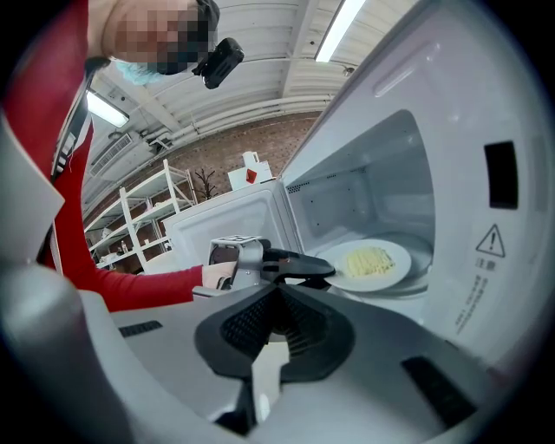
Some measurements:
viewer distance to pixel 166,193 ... 1.77 m.
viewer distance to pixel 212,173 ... 2.05 m.
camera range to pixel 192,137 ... 1.75 m.
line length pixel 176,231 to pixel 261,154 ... 2.17 m.
